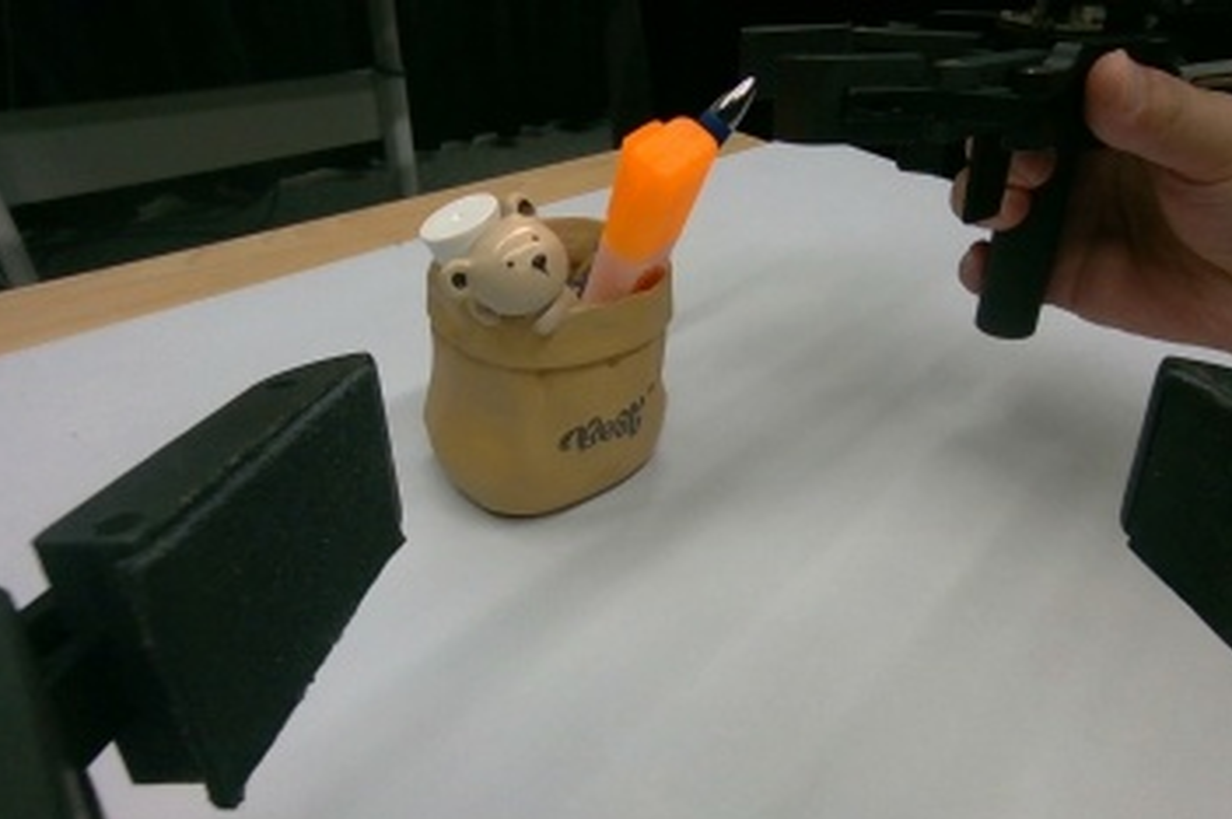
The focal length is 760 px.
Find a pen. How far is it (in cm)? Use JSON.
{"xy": [666, 148], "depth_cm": 19.8}
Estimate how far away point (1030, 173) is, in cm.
25.0
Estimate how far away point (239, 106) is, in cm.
146.9
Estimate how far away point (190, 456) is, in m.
0.066
